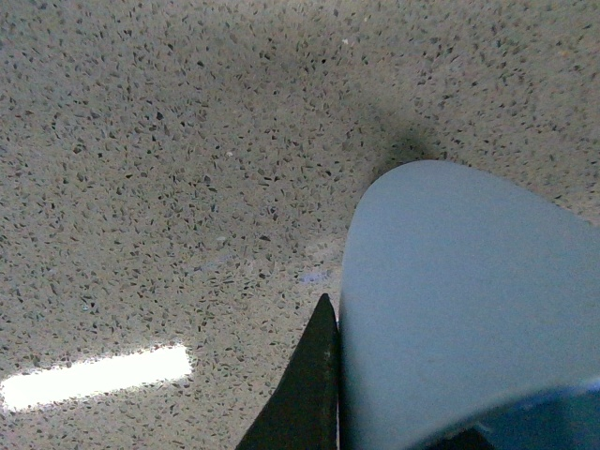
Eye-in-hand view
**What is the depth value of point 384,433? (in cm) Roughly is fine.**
6 centimeters

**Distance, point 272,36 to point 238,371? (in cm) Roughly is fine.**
14 centimeters

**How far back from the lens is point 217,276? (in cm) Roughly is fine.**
16 centimeters

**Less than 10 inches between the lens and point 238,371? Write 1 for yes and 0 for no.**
1

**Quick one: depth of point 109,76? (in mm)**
142 millimeters

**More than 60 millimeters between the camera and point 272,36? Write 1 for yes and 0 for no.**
1

